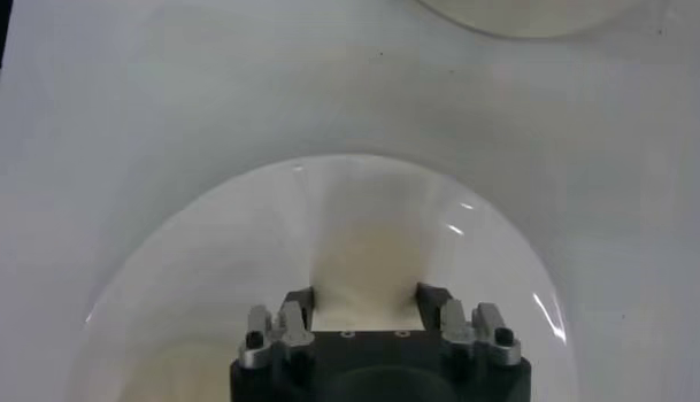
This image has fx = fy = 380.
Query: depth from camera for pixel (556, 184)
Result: 28.0 centimetres
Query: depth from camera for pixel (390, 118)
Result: 25.8 centimetres
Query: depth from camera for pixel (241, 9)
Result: 24.2 centimetres
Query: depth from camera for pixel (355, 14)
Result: 25.6 centimetres
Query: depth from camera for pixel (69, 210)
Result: 22.2 centimetres
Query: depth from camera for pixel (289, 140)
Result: 24.6 centimetres
